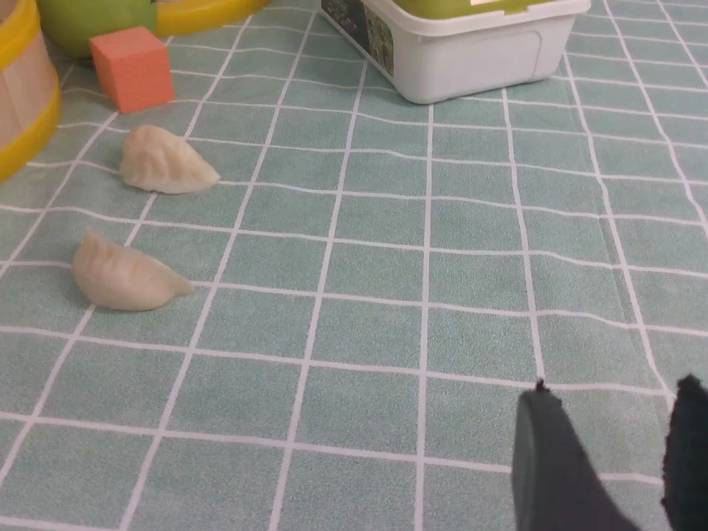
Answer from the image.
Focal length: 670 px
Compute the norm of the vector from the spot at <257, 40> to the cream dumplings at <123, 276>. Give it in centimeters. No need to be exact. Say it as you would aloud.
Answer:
twenty-five centimetres
